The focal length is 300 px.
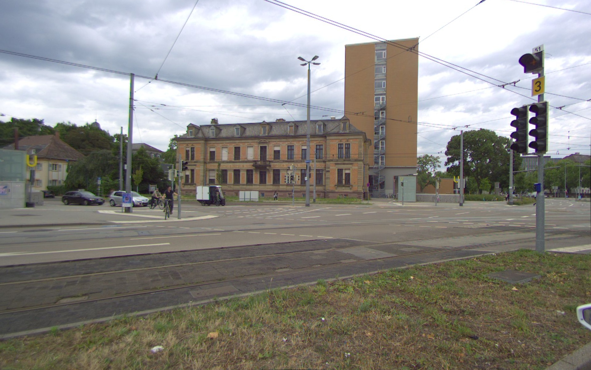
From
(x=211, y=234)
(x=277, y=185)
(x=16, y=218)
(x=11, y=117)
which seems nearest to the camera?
(x=211, y=234)

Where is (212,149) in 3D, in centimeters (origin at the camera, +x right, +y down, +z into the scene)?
(-1633, -704, 5813)

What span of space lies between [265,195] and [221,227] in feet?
125

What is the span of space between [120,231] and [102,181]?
179ft

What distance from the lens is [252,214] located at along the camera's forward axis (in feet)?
61.3

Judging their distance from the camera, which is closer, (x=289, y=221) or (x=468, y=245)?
(x=468, y=245)

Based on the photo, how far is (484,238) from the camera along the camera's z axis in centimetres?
996

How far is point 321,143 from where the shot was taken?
173ft

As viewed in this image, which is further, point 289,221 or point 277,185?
point 277,185

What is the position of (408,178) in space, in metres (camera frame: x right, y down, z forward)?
(18.57, -1.39, 50.92)

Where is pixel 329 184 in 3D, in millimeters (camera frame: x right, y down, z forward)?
(5396, -503, 51529)

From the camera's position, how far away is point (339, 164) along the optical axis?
51.1m

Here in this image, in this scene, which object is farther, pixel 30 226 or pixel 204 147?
pixel 204 147

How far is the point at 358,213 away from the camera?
19.5 m

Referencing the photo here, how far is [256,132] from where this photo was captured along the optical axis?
56.5 meters

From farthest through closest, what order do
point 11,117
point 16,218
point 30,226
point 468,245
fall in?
point 11,117 → point 16,218 → point 30,226 → point 468,245

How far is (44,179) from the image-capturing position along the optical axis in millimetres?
60525

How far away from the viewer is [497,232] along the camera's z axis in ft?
37.3

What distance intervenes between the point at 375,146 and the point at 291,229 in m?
68.5

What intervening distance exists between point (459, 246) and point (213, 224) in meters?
9.39

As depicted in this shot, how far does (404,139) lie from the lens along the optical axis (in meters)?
74.9

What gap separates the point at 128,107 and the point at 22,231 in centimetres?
1194

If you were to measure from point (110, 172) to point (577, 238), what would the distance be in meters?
66.2
